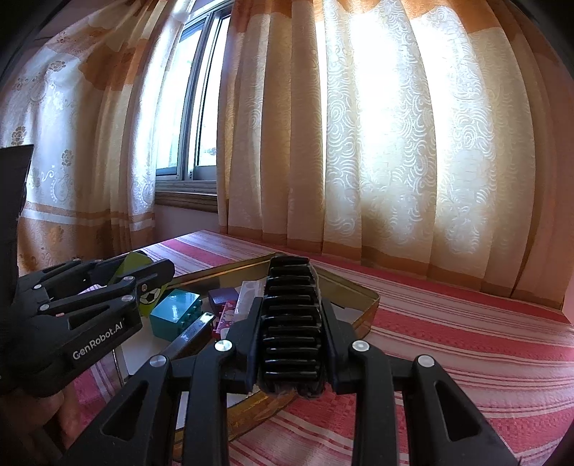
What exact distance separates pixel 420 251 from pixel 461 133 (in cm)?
27.3

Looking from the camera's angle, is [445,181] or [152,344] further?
[445,181]

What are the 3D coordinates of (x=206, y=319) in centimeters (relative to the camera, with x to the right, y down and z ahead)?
(-8.9, 7.7, 21.4)

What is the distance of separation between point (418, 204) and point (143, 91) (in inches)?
40.59

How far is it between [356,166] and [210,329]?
0.396m

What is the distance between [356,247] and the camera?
0.479 m

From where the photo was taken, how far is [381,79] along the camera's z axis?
0.346 m

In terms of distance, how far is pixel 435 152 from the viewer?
0.336m

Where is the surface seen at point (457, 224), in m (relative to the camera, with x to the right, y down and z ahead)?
(0.351, -0.047, 0.362)

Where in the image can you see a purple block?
(222,298)

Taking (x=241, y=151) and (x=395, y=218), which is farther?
(x=241, y=151)

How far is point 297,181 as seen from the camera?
0.485 metres

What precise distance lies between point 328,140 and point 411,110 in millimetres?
190

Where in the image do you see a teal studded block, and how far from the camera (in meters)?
(174, 314), 0.207 meters

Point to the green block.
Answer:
[131,264]

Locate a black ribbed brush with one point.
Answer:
(291,319)

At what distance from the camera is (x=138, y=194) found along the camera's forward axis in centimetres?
72.9

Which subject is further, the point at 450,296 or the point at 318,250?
the point at 318,250

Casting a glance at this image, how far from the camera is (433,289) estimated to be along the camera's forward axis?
0.383 m

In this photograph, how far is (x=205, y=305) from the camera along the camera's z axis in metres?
0.280

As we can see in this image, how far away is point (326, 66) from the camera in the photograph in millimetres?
366
